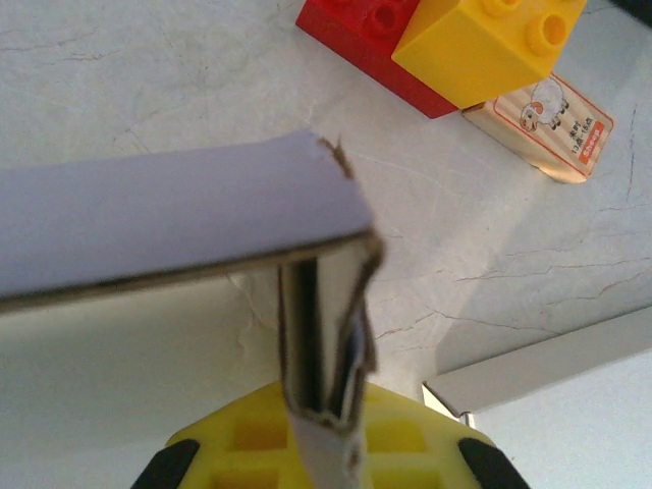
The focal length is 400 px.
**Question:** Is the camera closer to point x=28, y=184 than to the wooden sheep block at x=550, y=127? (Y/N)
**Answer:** Y

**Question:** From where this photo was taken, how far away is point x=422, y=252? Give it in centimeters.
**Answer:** 16.5 centimeters

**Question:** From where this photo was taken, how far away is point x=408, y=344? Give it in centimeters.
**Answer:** 16.9 centimeters

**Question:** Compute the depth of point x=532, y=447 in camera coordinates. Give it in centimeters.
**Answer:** 16.3 centimeters

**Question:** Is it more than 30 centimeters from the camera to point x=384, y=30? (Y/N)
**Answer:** N

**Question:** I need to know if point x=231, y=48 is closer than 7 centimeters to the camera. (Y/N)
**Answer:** N

